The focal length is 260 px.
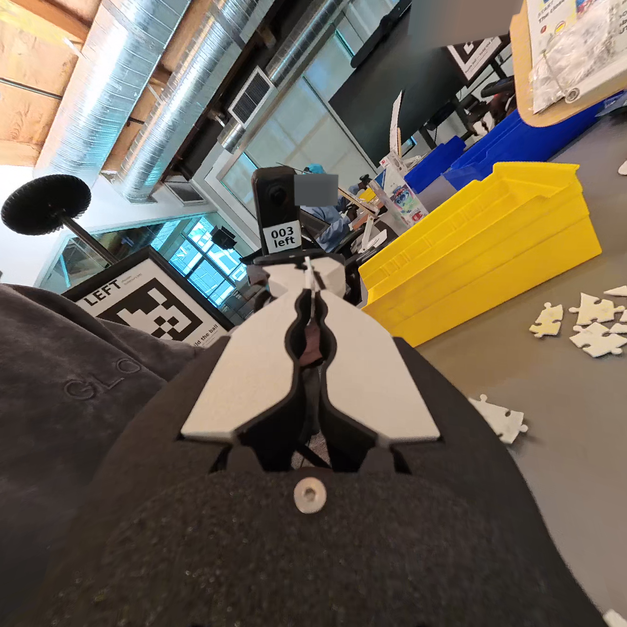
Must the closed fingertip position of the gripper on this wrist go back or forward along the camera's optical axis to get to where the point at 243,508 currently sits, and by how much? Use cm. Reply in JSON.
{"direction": "back", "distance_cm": 9.6}

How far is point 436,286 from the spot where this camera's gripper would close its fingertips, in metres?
0.24

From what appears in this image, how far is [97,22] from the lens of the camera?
76.64 inches

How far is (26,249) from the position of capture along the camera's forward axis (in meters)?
2.47

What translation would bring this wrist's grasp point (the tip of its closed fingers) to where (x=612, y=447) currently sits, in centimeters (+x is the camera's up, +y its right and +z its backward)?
(-9.5, 18.9, -2.2)

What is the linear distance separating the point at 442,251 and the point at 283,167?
0.36m

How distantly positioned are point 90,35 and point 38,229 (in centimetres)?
178.1

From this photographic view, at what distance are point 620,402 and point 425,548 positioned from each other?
235 millimetres

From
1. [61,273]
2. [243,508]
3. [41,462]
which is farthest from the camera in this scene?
[61,273]

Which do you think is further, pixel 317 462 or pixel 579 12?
pixel 317 462

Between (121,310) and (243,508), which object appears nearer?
(243,508)

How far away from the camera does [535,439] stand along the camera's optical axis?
0.20 m

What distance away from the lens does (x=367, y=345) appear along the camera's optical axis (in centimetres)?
9.0

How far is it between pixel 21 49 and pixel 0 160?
995 millimetres

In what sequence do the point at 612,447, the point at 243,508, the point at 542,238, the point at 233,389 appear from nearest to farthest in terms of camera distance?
the point at 243,508 → the point at 233,389 → the point at 612,447 → the point at 542,238

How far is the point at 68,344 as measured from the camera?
0.928ft

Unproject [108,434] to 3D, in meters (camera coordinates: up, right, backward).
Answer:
(-0.114, -0.192, -0.247)

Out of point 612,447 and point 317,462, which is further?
point 317,462

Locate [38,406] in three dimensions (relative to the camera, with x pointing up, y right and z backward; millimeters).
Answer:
(-81, -240, -229)

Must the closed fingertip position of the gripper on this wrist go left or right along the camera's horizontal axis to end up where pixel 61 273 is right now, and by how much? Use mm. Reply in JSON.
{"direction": "left", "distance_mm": 2965}

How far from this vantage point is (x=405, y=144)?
444.2 cm

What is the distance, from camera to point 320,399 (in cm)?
7.5

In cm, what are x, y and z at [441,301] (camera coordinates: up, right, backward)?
(1.5, 16.4, -33.8)

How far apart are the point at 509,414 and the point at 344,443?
22.8 centimetres

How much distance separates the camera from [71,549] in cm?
4.5

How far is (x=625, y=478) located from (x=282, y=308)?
221 millimetres

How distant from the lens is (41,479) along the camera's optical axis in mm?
201
